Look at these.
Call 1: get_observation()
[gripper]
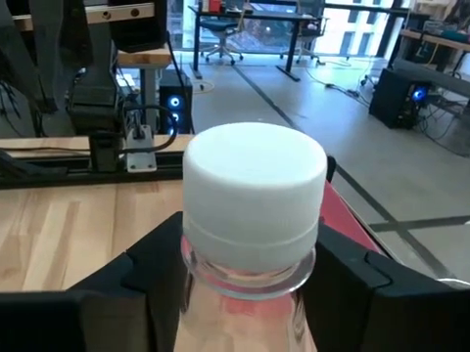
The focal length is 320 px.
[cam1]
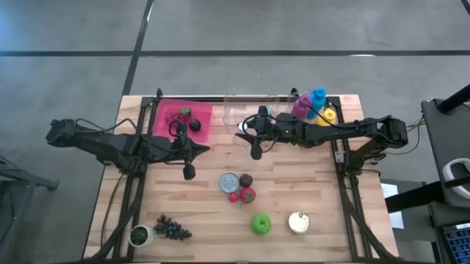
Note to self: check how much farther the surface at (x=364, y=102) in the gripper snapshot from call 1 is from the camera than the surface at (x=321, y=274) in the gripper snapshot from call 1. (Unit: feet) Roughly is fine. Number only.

12

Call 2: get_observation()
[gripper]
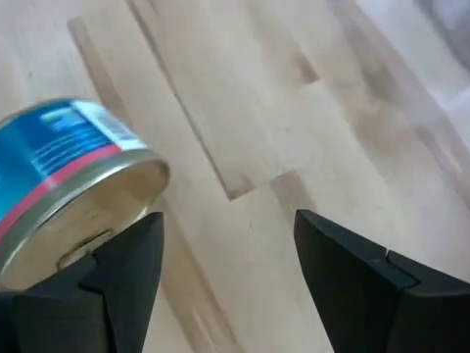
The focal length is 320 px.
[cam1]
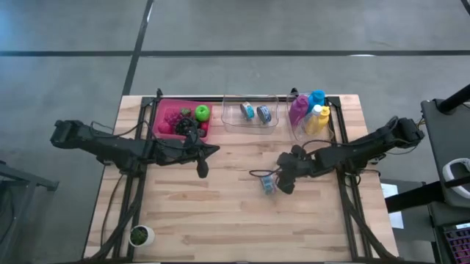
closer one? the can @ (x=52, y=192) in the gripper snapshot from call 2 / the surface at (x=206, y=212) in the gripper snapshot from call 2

can @ (x=52, y=192) in the gripper snapshot from call 2

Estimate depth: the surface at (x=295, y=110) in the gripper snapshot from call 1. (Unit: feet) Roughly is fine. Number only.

11

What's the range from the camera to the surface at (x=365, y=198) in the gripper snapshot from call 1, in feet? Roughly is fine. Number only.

7

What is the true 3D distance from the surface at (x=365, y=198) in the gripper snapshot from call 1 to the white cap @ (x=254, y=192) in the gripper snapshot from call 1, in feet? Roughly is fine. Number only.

7

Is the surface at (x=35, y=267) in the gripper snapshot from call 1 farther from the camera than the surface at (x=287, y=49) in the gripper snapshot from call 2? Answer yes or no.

Yes

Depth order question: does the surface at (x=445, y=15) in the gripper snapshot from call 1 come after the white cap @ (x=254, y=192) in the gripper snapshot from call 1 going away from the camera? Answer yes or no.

Yes

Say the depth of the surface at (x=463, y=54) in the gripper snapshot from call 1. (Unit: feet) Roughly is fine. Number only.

10

